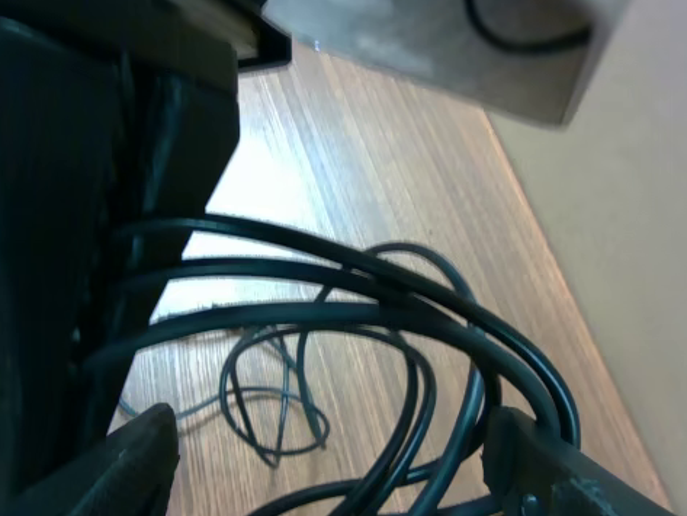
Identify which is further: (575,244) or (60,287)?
(575,244)

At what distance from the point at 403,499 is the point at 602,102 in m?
0.383

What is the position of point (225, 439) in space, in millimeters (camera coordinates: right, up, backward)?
(-79, -122, -316)

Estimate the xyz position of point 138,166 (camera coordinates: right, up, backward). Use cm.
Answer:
(-3.4, 1.5, -7.7)

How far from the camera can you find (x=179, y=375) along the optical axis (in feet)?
1.069

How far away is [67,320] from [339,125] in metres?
0.441

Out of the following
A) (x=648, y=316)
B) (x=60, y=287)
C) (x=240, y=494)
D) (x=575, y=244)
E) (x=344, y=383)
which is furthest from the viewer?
(x=575, y=244)

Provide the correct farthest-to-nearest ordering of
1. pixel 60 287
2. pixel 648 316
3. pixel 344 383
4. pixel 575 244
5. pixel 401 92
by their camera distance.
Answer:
pixel 401 92
pixel 575 244
pixel 648 316
pixel 344 383
pixel 60 287

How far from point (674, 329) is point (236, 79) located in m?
0.429

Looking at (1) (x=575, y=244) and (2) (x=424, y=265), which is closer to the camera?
(2) (x=424, y=265)

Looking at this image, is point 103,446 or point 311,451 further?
point 311,451

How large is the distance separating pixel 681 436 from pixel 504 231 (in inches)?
9.11

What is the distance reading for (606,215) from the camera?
0.437 m

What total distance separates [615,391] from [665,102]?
0.255m

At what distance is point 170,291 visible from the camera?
0.351m

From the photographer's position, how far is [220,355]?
342 millimetres

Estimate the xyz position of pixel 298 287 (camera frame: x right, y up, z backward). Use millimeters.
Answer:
(-37, -24, -387)

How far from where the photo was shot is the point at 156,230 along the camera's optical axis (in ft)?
0.262

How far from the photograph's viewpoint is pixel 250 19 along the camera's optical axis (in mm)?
102

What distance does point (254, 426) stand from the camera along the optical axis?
326mm

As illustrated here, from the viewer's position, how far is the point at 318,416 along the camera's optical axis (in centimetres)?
34.3

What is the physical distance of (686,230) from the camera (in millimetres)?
374
